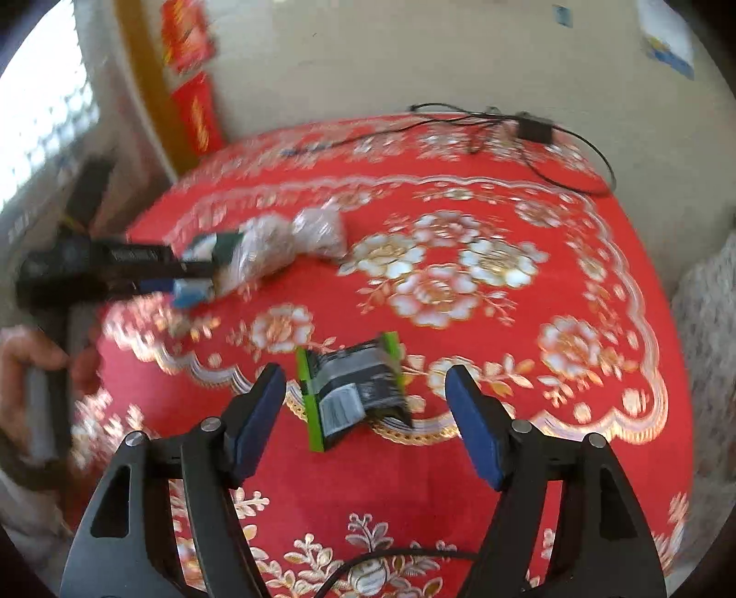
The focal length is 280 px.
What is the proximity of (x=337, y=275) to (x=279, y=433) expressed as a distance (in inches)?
5.04

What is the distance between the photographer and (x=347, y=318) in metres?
0.197

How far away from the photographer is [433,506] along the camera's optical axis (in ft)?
0.368

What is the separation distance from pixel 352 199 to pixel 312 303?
145mm

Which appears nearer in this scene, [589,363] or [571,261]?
[589,363]

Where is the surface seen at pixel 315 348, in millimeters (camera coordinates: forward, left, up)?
(186, 33, -32)

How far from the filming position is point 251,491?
12.9 cm

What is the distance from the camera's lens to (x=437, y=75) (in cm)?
42.6

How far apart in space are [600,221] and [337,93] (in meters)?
0.578

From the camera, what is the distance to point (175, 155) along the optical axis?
64.5 centimetres

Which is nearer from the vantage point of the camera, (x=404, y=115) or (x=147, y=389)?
(x=147, y=389)

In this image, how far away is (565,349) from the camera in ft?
0.482

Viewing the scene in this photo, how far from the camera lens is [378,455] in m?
0.136

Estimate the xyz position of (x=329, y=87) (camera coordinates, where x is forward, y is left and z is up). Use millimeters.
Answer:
(503, 79, 483)

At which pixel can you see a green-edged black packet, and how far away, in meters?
[354, 391], 0.130 meters

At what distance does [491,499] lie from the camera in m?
0.107

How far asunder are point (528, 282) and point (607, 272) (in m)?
0.085

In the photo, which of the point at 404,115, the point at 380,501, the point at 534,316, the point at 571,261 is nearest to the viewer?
the point at 380,501
